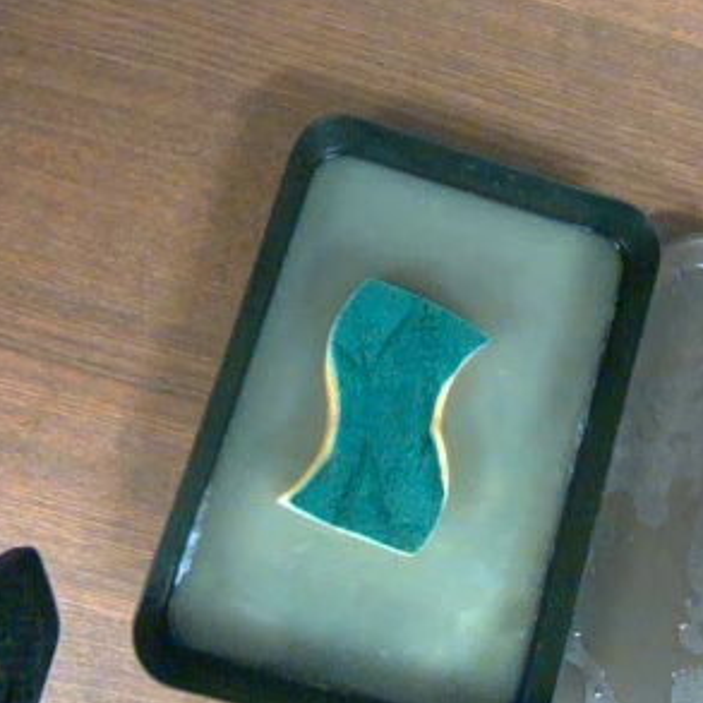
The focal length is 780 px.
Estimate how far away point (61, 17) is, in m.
0.414
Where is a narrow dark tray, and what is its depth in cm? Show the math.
Position in the image: (193, 670)
Endpoints: (213, 389), (601, 492)
Size in the image = √((601 - 213)² + (492 - 389)²) = 401 px
Real size ≈ 19.3 cm
Depth = focal length × real size / size in the image = 780 × 19.3 / 401 = 37.5 cm
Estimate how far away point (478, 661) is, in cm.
37.6
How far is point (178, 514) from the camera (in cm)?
35.0
